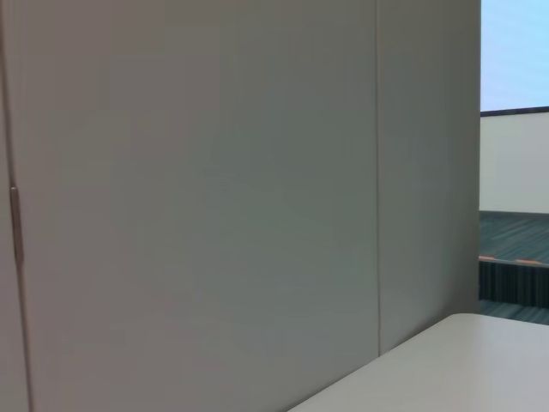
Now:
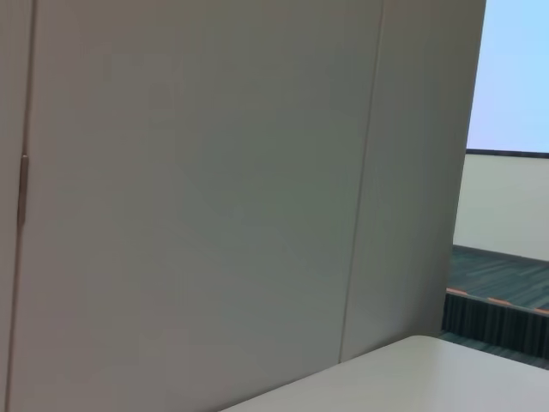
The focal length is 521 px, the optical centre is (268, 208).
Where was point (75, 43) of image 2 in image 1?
[51, 56]
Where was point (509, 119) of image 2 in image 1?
[514, 75]
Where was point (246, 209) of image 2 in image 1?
[261, 209]
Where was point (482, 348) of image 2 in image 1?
[516, 311]
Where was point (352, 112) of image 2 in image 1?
[360, 90]
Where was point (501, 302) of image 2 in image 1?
[530, 262]
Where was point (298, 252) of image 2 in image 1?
[322, 247]
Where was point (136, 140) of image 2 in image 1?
[133, 153]
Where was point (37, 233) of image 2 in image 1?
[39, 269]
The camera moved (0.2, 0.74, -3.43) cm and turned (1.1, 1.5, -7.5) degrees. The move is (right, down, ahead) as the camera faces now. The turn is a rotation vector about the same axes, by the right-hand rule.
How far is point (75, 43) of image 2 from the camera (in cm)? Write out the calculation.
Same point in image 1: (51, 56)
Lens distortion: small
Without the rotation = (51, 56) rotated by (-1.1, -1.5, 7.5) degrees = (57, 37)
Shift in x = 57 - 75 = -18 px
Pixels from centre = 57 - 268 = -211 px
Depth = (focal length × move right - pixels from centre × move ahead) / shift = (521 × 0.2 - (-211) × (-3.43)) / (-18) = (104.2 - 723.73) / (-18) = -619.53 / (-18) = 34.4 cm
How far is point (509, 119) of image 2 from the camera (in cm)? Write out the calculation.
Same point in image 1: (514, 75)
Lens distortion: small
Without the rotation = (514, 75) rotated by (-1.1, -1.5, 7.5) degrees = (511, 119)
Shift in x = 511 - 509 = 2 px, too small to triangulate
Estimated depth ≈ 445.1 cm
